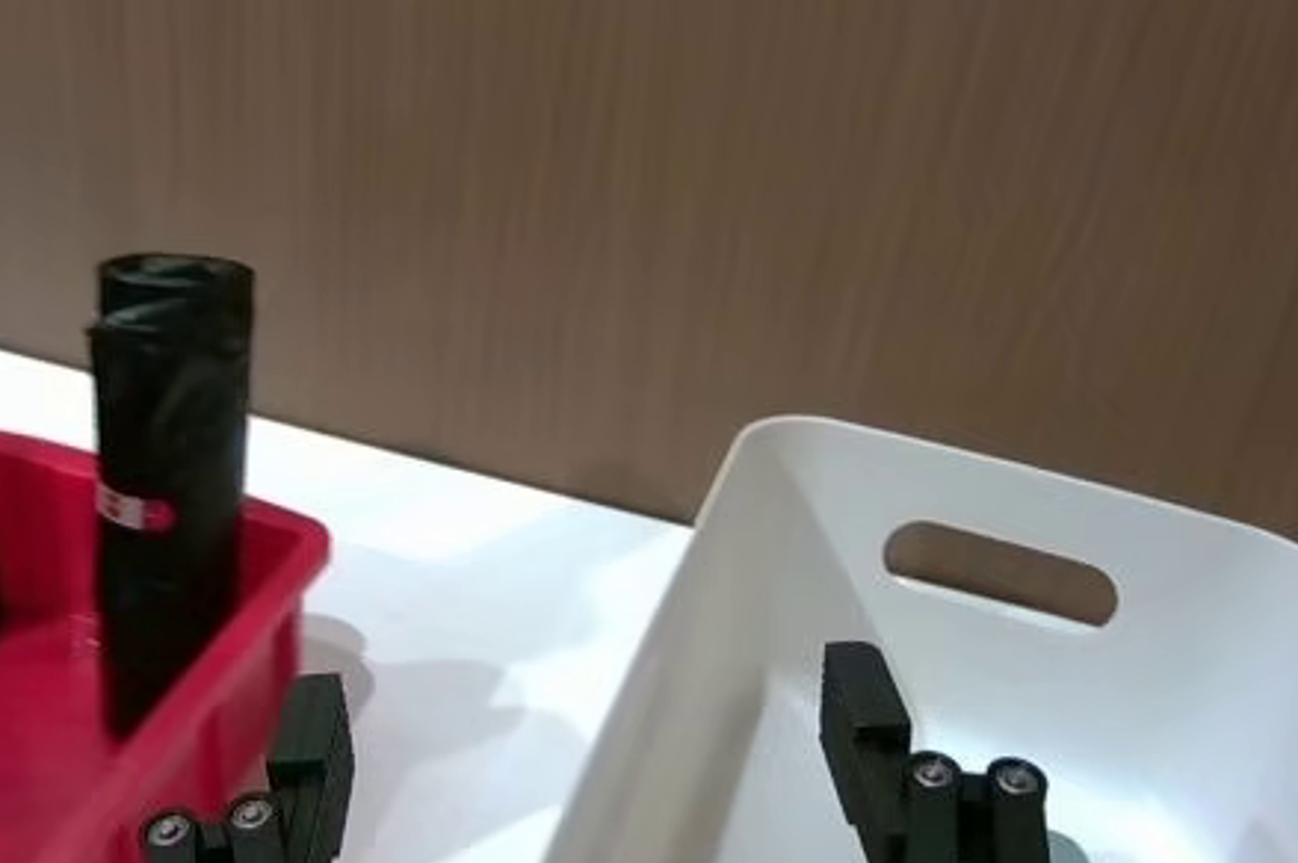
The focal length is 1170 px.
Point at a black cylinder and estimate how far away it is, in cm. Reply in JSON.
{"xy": [172, 329], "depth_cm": 33.7}
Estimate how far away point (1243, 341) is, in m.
0.442
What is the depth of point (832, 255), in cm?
47.6
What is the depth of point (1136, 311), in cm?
44.9
